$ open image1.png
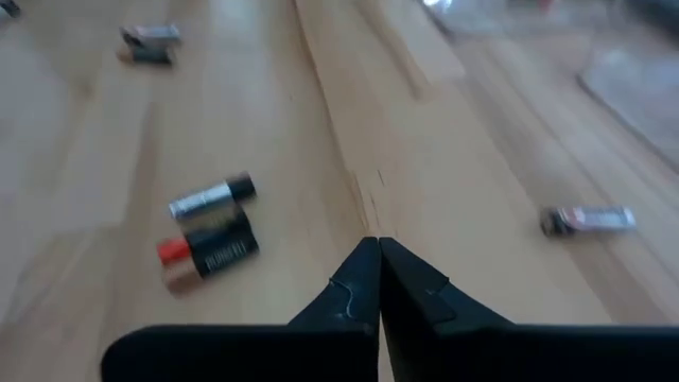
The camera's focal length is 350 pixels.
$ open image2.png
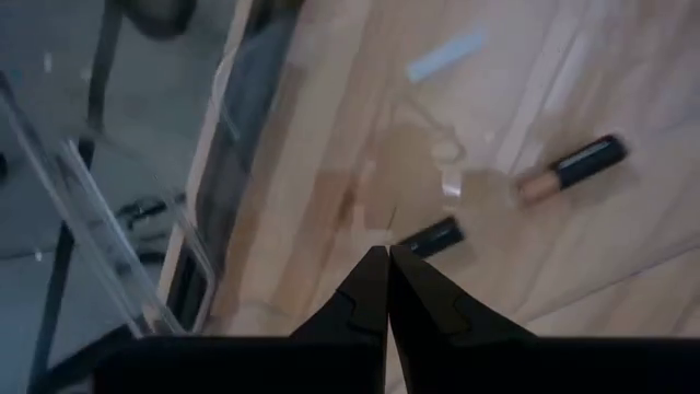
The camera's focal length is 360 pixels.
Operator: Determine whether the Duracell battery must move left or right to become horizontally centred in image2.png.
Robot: Left
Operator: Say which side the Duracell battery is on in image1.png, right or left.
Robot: Left
